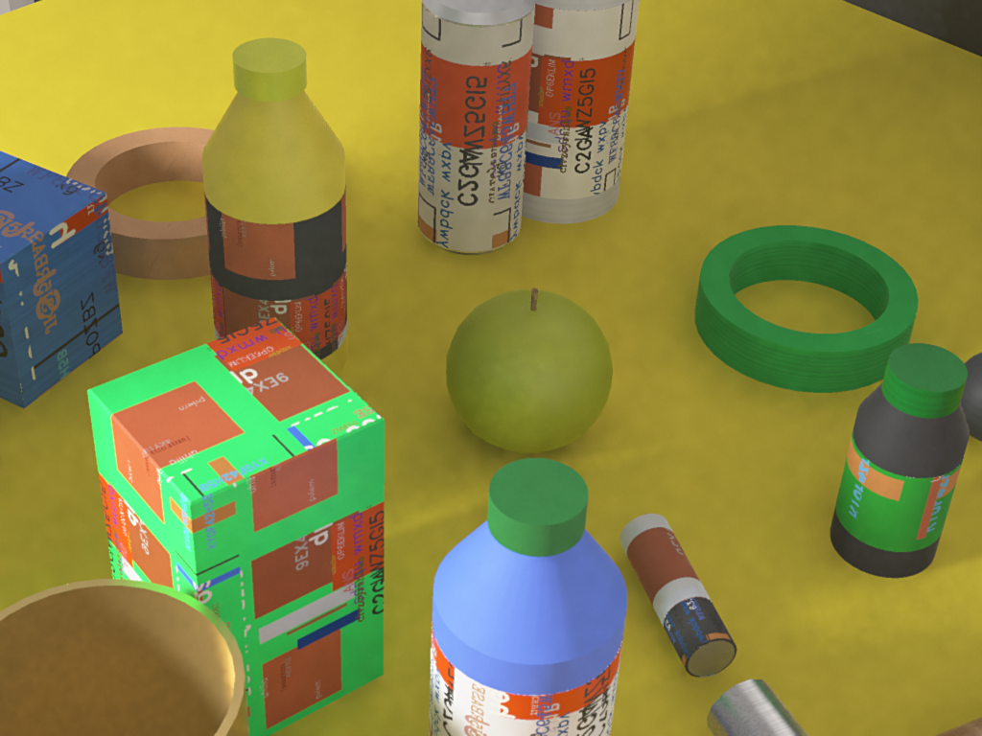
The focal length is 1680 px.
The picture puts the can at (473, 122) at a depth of 31.4 in.
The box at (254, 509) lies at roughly 21.1 in from the camera.
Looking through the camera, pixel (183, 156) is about 34.8 in away.
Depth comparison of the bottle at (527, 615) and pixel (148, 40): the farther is pixel (148, 40).
